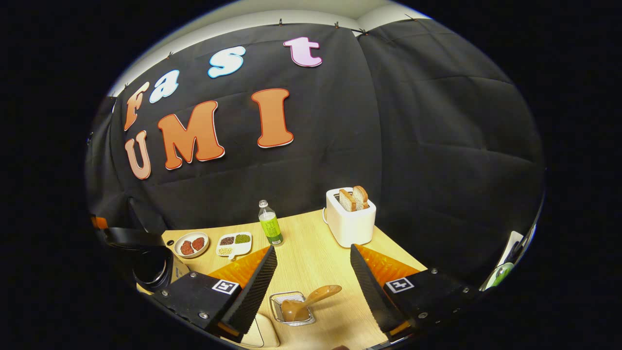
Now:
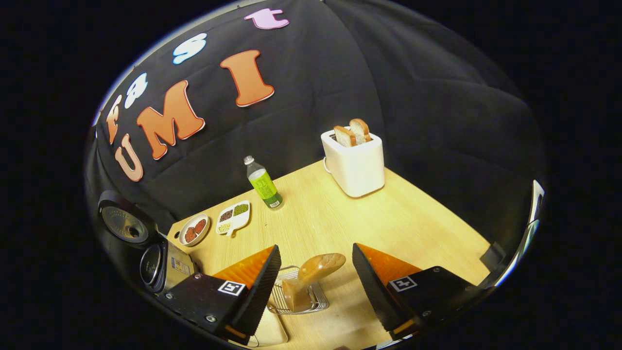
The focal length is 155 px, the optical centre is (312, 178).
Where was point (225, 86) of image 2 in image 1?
[251, 121]
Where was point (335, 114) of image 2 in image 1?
[341, 172]
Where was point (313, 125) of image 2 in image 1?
[319, 178]
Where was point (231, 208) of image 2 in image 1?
[232, 235]
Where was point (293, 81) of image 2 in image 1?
[312, 133]
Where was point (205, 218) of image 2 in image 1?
[204, 237]
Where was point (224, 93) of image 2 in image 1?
[249, 127]
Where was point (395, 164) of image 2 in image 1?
[384, 221]
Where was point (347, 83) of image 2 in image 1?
[358, 142]
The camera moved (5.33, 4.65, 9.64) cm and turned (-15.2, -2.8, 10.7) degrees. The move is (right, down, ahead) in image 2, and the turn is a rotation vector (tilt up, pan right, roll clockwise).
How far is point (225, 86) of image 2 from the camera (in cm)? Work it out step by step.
In image 1: (251, 121)
Lens distortion: too large to triangulate
Depth by eye ≈ 46.3 cm
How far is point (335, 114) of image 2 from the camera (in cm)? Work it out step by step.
In image 1: (341, 172)
Lens distortion: too large to triangulate
Depth by eye ≈ 67.0 cm
